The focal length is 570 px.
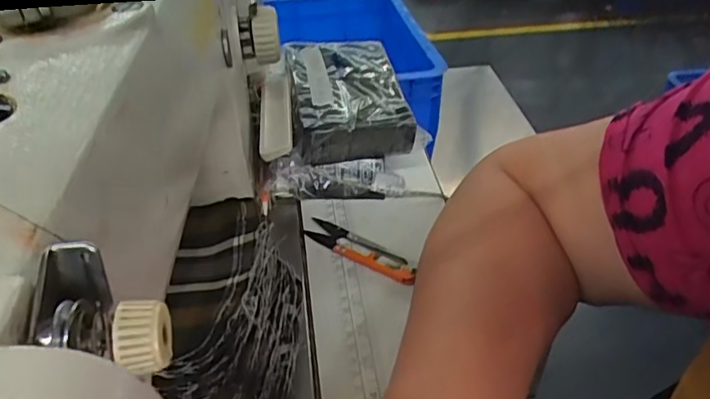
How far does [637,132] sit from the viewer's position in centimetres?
31.3

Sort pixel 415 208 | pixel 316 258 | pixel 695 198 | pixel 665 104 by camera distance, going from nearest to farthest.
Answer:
1. pixel 695 198
2. pixel 665 104
3. pixel 316 258
4. pixel 415 208

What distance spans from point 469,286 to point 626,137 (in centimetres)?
12.0

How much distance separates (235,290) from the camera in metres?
0.309

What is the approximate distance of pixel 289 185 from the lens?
46.9 cm

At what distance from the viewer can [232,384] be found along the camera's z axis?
11.11 inches

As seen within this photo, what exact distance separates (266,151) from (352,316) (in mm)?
134

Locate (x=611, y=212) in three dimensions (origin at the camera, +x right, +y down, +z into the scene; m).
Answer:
(0.142, 0.007, 0.317)

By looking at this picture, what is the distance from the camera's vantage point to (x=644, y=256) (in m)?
0.308

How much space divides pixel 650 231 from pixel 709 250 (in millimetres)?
30

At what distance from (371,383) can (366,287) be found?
78 mm

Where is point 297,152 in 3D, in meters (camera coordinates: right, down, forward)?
(-0.045, -0.036, 0.445)

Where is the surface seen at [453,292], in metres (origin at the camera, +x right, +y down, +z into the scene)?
(0.054, 0.051, 0.317)

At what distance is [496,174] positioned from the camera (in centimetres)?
39.3

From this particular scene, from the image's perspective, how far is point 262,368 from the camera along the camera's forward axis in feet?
1.002

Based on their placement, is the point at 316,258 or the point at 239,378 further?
the point at 316,258

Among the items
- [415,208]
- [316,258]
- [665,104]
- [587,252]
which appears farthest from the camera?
[415,208]

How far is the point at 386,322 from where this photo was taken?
379 millimetres

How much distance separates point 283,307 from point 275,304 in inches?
0.44

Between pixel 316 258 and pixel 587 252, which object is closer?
pixel 587 252

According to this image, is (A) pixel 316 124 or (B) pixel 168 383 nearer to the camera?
(B) pixel 168 383

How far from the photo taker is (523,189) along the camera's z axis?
370mm

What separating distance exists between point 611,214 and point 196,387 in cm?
23.7
